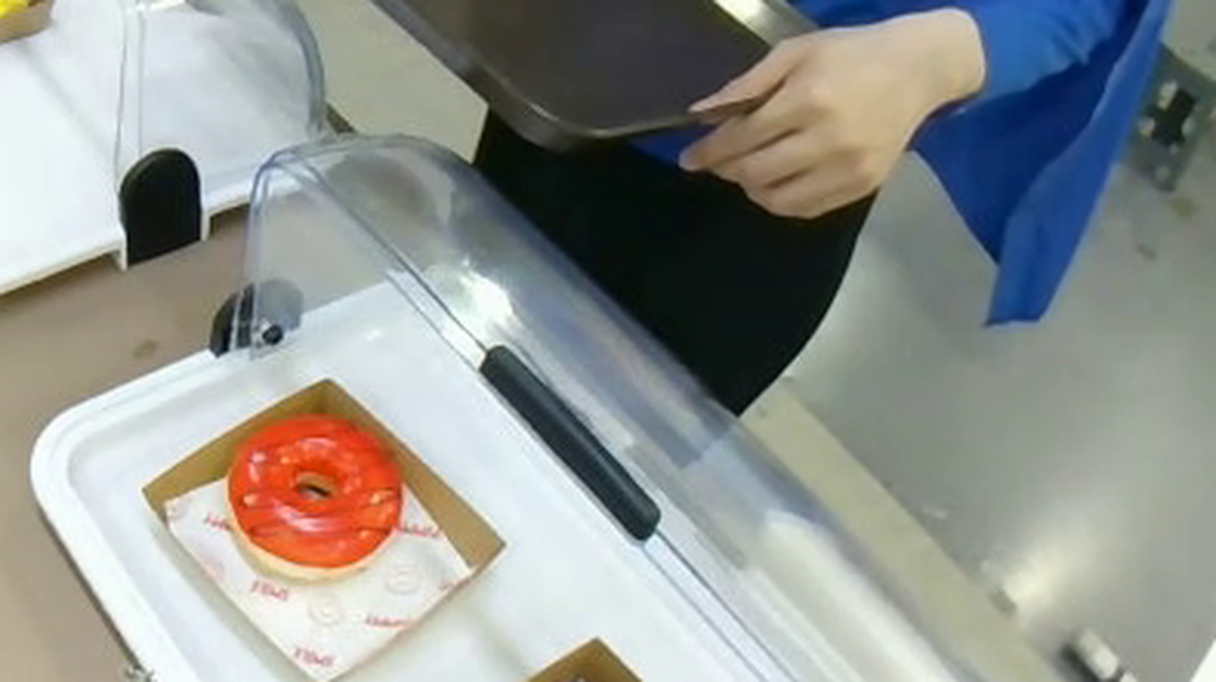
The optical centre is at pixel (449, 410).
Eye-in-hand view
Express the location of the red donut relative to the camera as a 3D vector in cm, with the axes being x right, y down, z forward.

(-7.0, 3.7, 57.1)

